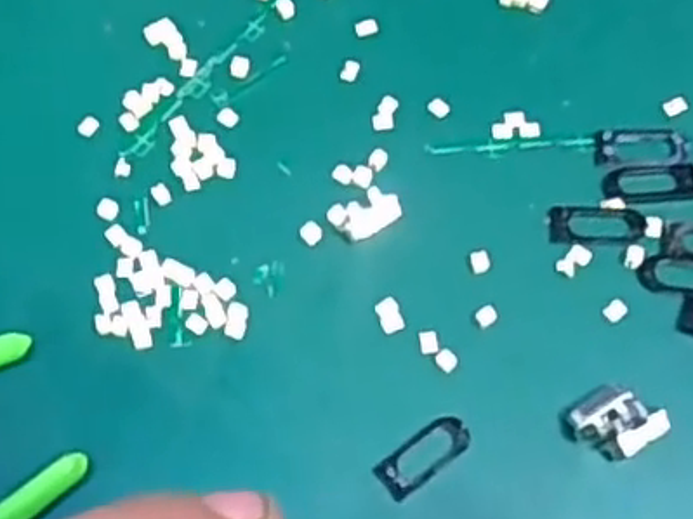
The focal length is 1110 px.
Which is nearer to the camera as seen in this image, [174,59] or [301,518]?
[301,518]

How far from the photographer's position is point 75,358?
32.3 cm

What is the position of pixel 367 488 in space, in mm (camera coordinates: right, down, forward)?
(6, 64, 313)

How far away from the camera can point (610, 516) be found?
31.0 cm

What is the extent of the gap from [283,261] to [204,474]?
6.9 centimetres

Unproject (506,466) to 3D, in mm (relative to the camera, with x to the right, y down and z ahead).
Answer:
(44, 58, 315)

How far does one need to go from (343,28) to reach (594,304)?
4.84 inches

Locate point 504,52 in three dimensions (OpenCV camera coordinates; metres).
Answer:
(0.052, -0.068, 0.370)

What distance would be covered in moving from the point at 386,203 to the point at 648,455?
10.4cm

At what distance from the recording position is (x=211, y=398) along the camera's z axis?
32.3cm

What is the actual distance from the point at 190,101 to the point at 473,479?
0.149 m

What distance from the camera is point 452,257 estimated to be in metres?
0.338

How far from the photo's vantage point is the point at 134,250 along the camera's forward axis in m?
0.337

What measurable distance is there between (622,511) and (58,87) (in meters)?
0.217

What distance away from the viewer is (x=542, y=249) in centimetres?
34.1

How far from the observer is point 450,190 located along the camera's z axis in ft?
1.138

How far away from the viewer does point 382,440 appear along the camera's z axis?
317 millimetres

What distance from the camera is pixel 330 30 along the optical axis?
371mm

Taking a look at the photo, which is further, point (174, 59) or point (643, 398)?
point (174, 59)

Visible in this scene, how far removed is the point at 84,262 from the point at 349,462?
0.100 metres

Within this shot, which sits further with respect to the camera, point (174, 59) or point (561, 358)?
point (174, 59)
